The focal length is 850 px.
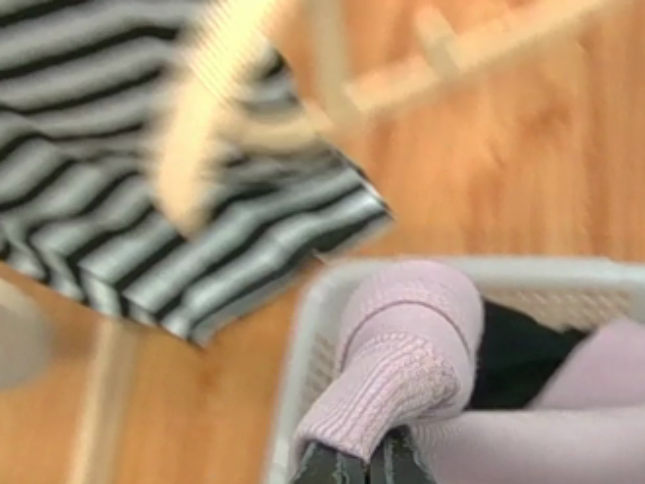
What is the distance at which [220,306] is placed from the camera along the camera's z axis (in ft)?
2.31

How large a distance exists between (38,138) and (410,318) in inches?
19.81

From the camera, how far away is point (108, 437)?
662 mm

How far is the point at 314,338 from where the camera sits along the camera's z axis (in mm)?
579

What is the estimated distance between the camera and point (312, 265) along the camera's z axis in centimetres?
71.0

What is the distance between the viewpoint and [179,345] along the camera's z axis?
0.73 meters

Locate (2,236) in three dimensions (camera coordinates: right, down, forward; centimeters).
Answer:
(-22.9, -0.3, 62.8)

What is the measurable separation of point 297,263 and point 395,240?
0.284 feet

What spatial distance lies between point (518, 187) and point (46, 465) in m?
0.46

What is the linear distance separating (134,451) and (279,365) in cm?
13.7

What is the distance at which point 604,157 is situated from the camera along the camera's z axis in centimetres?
70.7

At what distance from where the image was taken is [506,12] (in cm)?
81.7

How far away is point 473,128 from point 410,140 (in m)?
0.06

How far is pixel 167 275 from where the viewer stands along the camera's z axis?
69.2 centimetres

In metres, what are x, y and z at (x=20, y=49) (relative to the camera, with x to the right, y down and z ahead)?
(-0.173, -0.110, 0.514)

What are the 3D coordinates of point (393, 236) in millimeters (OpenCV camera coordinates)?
(62, -4, 725)

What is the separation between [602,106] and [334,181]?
245 millimetres

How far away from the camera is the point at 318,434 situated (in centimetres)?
12.0
